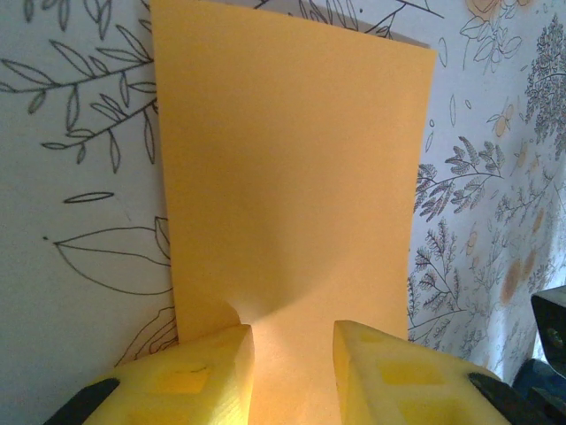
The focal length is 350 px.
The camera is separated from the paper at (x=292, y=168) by 9cm.
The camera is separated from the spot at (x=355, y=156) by 10cm.
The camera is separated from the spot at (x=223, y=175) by 8cm.
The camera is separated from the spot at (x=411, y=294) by 15cm.
